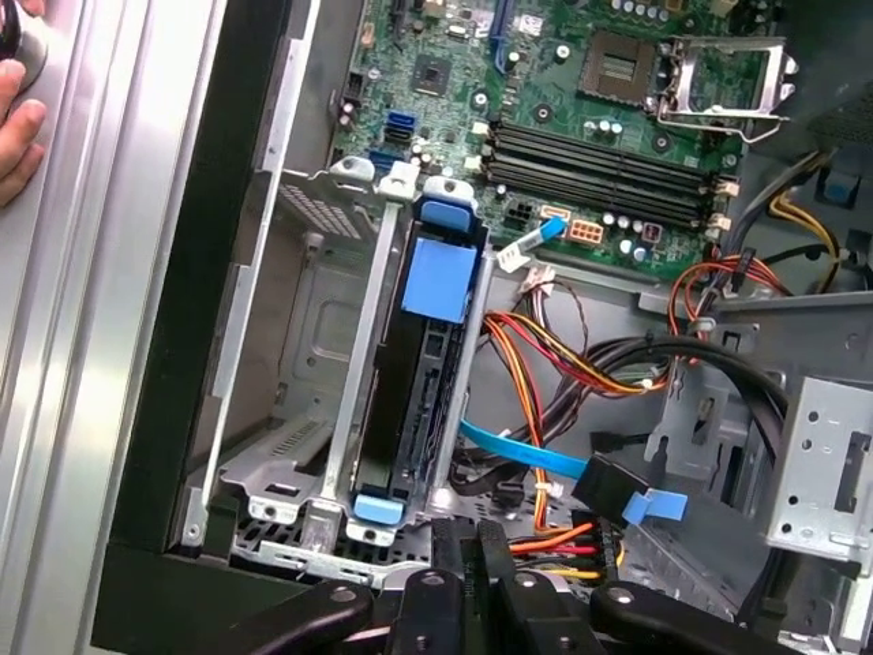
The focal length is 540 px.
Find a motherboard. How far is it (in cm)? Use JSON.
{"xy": [523, 98], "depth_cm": 32.6}
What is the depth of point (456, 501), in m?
0.280
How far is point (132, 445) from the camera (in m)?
0.171
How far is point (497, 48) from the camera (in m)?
0.325
